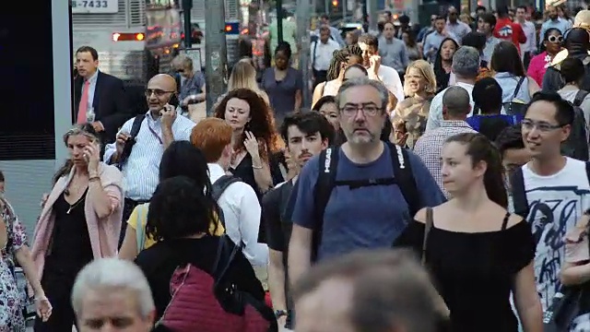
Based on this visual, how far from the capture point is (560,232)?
35.6 ft

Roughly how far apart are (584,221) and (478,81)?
6.58 meters

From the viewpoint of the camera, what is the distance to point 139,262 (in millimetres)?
10132

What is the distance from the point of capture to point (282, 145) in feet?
53.6

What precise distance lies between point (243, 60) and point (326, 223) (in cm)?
1299

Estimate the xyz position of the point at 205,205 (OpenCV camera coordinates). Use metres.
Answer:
(-0.38, 0.16, 10.14)

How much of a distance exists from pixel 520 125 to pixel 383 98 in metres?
2.87

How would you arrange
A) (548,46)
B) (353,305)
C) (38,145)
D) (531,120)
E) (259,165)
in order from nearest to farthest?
(353,305), (531,120), (259,165), (38,145), (548,46)

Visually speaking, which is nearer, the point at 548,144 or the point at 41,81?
the point at 548,144

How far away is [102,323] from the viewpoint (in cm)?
786

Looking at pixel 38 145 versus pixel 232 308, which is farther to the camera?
pixel 38 145

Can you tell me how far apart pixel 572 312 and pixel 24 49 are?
37.4 feet

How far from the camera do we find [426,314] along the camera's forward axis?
12.9 ft

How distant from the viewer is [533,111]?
11510mm

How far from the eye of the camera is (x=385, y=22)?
45083 mm

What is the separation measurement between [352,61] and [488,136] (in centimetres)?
726

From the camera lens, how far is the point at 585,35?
22003mm

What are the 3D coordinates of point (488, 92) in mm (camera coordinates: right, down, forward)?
(1311, -498, 16481)

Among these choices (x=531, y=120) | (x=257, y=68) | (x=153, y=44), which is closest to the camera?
(x=531, y=120)

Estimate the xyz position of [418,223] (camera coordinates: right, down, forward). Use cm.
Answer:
(50, 23, 970)

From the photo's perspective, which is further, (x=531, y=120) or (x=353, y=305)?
(x=531, y=120)

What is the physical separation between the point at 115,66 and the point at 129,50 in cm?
69

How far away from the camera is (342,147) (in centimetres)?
1049
